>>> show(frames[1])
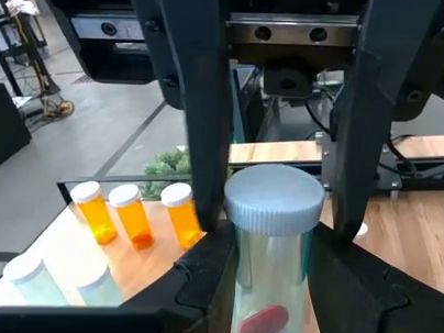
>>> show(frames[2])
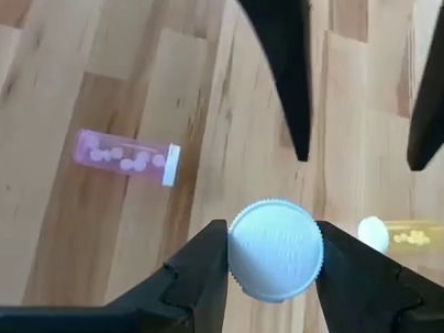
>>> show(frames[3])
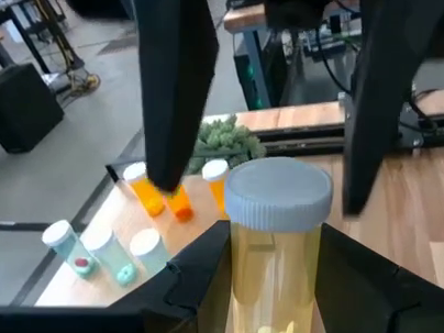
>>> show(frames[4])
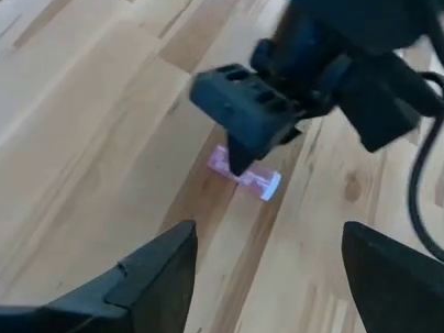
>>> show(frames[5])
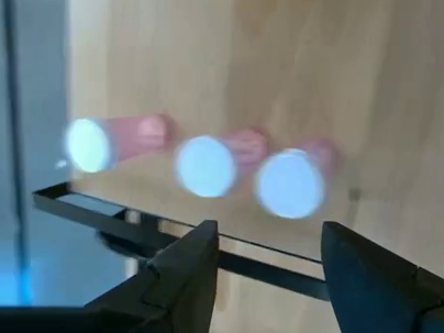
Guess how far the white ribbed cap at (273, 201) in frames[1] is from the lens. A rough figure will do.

4 inches

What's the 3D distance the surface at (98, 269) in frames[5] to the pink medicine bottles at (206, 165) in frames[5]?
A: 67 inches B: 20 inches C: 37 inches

A

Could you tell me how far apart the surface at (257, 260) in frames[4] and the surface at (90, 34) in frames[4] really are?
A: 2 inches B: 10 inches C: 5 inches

B

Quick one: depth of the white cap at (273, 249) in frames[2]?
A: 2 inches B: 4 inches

B

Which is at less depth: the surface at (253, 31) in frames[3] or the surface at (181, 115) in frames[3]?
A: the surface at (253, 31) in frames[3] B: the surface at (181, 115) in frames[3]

B

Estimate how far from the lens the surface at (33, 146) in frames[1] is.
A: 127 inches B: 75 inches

A

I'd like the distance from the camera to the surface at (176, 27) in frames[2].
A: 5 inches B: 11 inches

B

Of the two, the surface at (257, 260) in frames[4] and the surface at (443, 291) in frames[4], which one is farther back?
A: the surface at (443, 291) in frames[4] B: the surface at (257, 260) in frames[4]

B

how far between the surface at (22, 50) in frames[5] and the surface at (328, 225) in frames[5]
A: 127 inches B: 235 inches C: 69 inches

C

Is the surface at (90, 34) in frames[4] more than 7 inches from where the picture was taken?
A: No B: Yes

B

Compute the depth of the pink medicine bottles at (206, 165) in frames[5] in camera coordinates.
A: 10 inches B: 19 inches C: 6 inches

C

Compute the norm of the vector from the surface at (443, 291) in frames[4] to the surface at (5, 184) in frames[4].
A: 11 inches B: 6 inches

A

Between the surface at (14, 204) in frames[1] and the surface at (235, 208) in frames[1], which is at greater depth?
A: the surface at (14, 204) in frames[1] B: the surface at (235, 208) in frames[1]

A

